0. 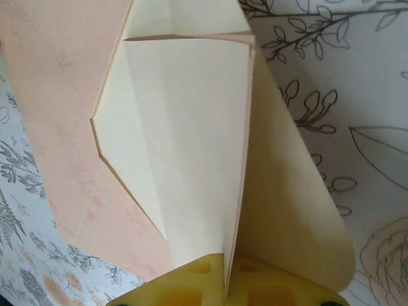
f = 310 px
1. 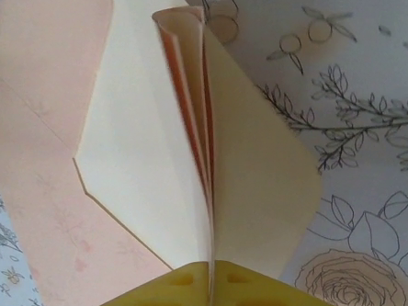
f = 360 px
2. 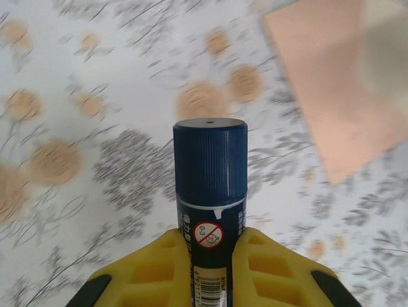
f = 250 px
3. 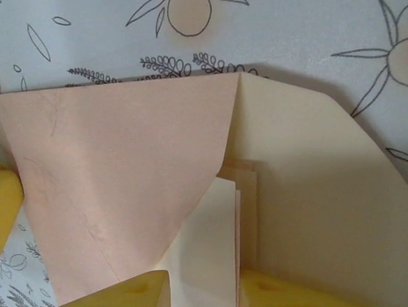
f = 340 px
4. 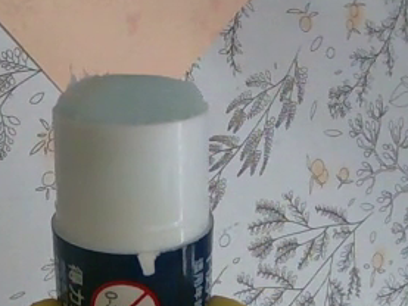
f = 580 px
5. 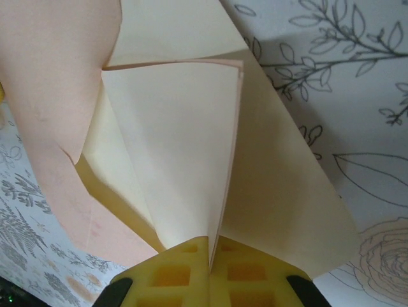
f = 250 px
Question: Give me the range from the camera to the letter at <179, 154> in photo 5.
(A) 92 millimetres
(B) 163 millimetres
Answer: A

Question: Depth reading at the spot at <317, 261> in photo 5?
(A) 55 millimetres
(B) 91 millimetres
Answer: B

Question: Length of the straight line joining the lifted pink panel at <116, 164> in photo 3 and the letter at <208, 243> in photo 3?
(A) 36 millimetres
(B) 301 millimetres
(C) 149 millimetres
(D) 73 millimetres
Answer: A

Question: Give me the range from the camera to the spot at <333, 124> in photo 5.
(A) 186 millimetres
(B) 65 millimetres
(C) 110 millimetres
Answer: B

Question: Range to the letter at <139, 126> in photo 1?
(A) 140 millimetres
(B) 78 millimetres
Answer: A

